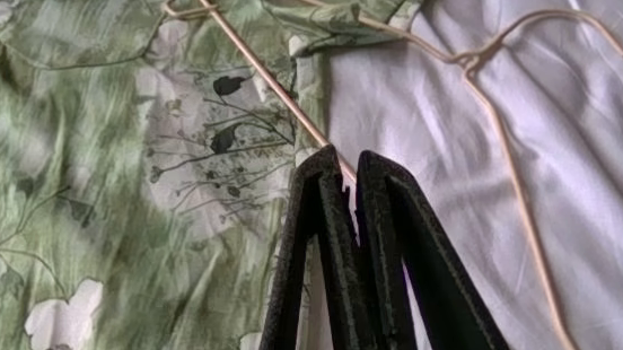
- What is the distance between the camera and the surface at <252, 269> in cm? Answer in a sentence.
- From the lens, the surface at <252, 269> is about 38.9 cm away.
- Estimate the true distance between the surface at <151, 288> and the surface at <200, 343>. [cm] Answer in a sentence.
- The real-world distance between the surface at <151, 288> and the surface at <200, 343> is approximately 4.0 cm.
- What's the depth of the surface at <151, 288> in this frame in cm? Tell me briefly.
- The surface at <151, 288> sits 37.4 cm from the camera.
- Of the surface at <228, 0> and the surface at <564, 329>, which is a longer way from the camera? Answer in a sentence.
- Of the surface at <228, 0> and the surface at <564, 329>, the camera is farther from the surface at <228, 0>.
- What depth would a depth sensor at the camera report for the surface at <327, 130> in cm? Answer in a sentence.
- The surface at <327, 130> appears at a camera distance of 45.4 cm.
